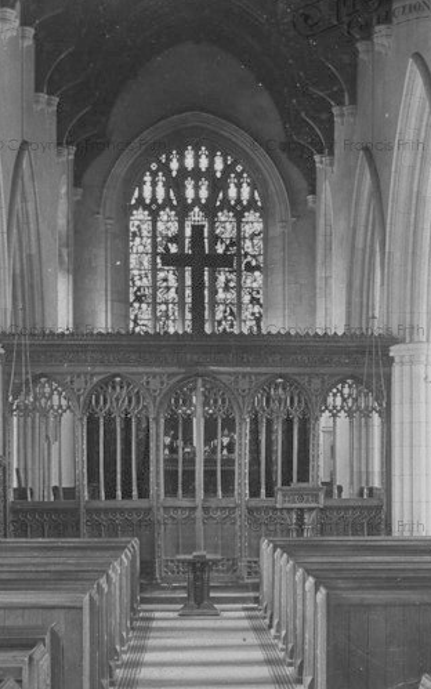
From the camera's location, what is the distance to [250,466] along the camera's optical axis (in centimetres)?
2089

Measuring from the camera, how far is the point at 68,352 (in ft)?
56.8

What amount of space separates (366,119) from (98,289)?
25.3ft

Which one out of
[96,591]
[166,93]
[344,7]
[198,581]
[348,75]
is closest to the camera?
[96,591]

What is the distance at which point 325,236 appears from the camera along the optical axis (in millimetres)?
26816

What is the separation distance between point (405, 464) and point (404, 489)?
0.29m

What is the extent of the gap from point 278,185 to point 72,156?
4.17 meters

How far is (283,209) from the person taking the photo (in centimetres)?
2764

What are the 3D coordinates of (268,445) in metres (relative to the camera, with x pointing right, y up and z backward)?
(0.77, -1.46, -21.54)

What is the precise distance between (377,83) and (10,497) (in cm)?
762

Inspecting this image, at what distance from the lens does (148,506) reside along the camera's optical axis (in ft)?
56.9

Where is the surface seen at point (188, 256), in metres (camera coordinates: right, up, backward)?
(-0.35, 1.15, -19.38)

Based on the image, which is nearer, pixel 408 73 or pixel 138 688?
pixel 138 688

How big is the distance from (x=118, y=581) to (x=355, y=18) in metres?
10.4

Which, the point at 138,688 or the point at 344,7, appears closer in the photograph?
the point at 138,688

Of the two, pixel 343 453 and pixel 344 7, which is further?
pixel 343 453

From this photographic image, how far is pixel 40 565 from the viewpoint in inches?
441

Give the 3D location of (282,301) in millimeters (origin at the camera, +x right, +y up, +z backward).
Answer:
(1252, 800, -27753)

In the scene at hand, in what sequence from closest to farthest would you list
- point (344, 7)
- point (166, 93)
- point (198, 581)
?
point (198, 581) < point (344, 7) < point (166, 93)

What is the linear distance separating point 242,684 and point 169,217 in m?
19.0

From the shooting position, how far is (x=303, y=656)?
9948mm

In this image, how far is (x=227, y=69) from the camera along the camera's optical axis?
27513mm

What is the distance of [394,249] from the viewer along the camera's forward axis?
1941 cm
